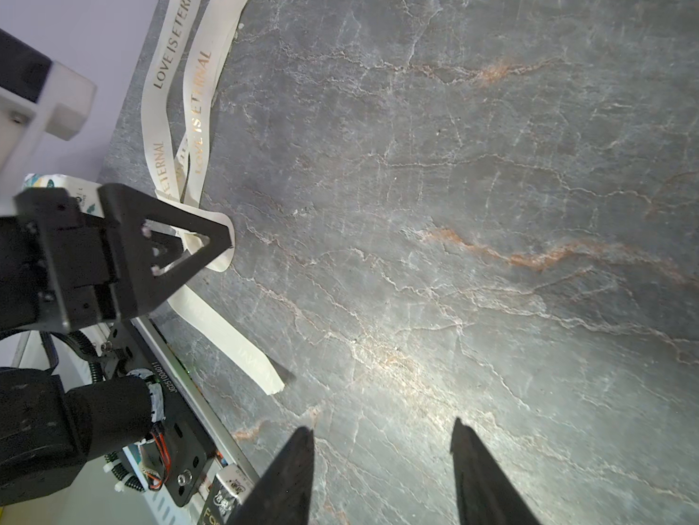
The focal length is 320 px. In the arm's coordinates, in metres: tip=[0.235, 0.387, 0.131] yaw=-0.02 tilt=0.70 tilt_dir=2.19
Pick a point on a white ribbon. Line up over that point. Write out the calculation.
White ribbon: at (215, 32)
Where the gripper would land: (463, 362)
Offset right in the picture ~ -0.235 m
Offset up in the picture ~ 0.282 m
Picture right, in the arm's axes = (cos(yaw), sin(yaw)) = (cos(-0.02), sin(-0.02)) = (1.000, -0.020)
Picture up, in the arm's axes = (-sin(yaw), cos(yaw)) = (0.020, 1.000)
Move = offset right * picture right + offset up * picture up = -0.235 * (1.000, -0.020) + 0.282 * (0.020, 1.000) = (-0.229, 0.287) m
Target = tip + move = (0.235, 0.387) + (-0.229, 0.287) = (0.006, 0.674) m
Distance to move = sqrt((-0.229)**2 + 0.287**2) = 0.367 m
Already lined up (within 0.02 m)? 0.367 >= 0.02, so no
